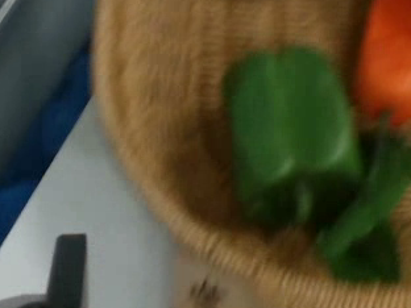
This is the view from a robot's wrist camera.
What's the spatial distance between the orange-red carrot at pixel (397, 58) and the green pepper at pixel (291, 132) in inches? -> 3.2 inches
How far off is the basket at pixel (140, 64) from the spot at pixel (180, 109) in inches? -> 1.4 inches
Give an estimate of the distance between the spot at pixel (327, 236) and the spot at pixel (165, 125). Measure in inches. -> 4.3 inches
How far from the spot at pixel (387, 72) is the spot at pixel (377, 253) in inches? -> 3.7 inches
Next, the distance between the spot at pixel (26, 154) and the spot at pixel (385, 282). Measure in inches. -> 17.5 inches
